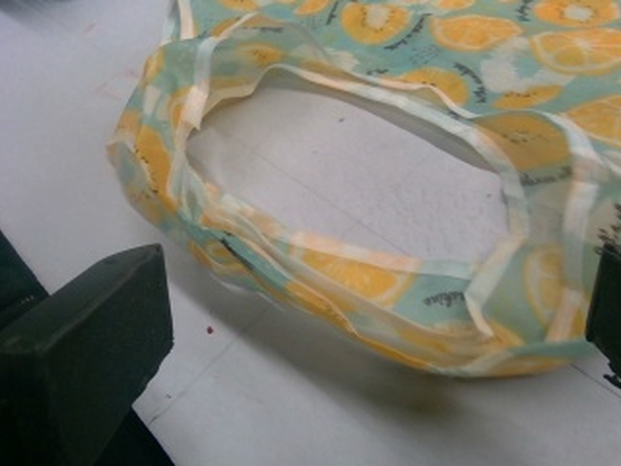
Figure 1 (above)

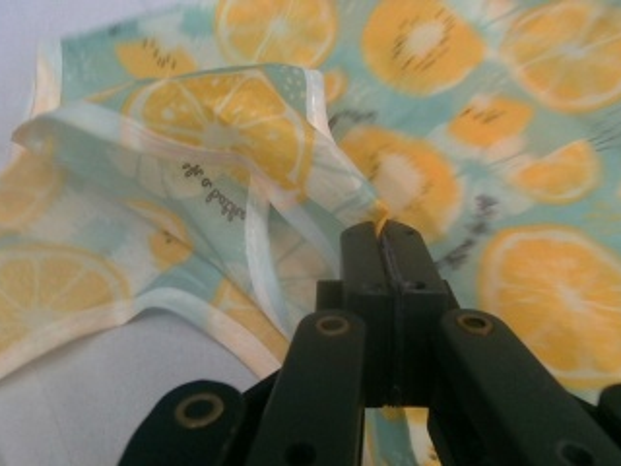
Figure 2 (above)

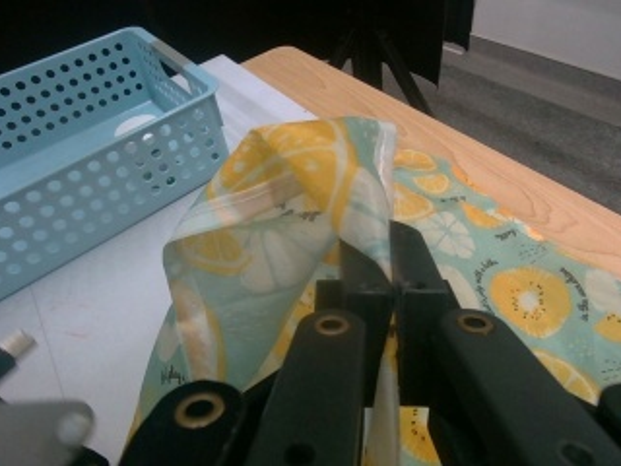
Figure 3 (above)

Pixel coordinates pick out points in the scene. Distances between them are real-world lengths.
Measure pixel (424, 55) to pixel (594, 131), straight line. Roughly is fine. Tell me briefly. Going straight from pixel (424, 55) to pixel (594, 131) covers 60cm.
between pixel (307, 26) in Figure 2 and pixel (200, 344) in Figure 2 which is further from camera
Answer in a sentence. Between pixel (307, 26) in Figure 2 and pixel (200, 344) in Figure 2, the object deeper in the scene is pixel (307, 26) in Figure 2.
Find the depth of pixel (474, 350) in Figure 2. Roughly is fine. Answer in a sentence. The distance between the camera and pixel (474, 350) in Figure 2 comes out to 6cm.
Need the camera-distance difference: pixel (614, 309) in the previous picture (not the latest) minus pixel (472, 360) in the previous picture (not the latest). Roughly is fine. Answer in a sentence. Behind pixel (472, 360) in the previous picture (not the latest), at a greater camera distance, sits pixel (614, 309) in the previous picture (not the latest), by 5cm.
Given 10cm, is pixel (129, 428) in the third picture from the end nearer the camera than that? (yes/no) no
